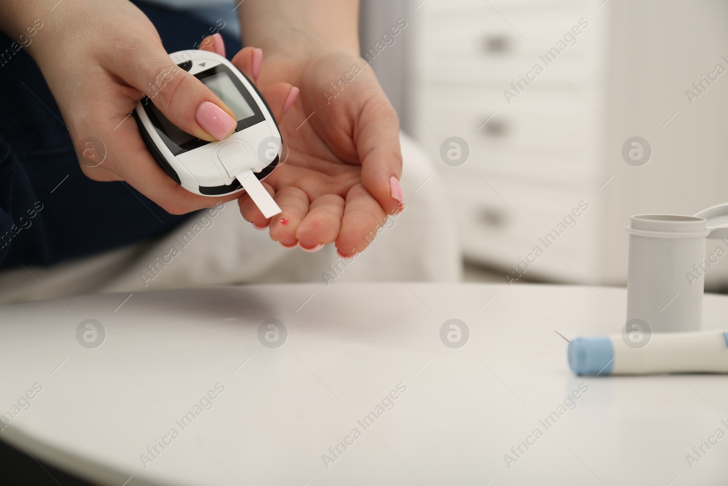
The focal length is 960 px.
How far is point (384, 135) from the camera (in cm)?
48.2
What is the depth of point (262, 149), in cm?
43.9
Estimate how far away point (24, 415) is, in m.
0.343
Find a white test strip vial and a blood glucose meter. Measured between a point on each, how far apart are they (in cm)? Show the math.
White test strip vial: pixel (666, 271), depth ≈ 40.0 cm
Blood glucose meter: pixel (224, 154), depth ≈ 43.4 cm
Offset in the image plane ≈ 19.5 cm
Depth offset = 43.4 − 40.0 = 3.4 cm
Total distance = √(offset in the image plane² + depth offset²) = √(19.5² + 3.4²) = 19.8 cm
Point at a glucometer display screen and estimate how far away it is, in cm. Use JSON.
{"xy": [225, 94], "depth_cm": 45.2}
